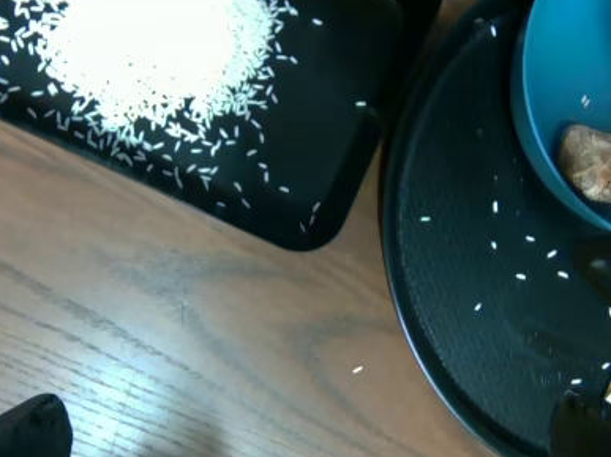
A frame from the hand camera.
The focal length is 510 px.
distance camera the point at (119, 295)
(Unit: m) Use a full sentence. The point at (119, 295) has a depth from the camera of 0.30 m.
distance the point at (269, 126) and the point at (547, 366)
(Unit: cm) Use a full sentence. Going straight from the point at (269, 126) to the point at (547, 366) covers 24 cm.
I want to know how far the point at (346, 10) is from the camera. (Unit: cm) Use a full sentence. The range from the camera to the point at (346, 10) is 32 cm.
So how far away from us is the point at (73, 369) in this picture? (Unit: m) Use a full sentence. The range from the camera to the point at (73, 369) is 0.30 m.
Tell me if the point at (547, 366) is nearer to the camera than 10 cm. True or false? False.
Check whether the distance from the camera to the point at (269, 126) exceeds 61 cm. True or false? False.
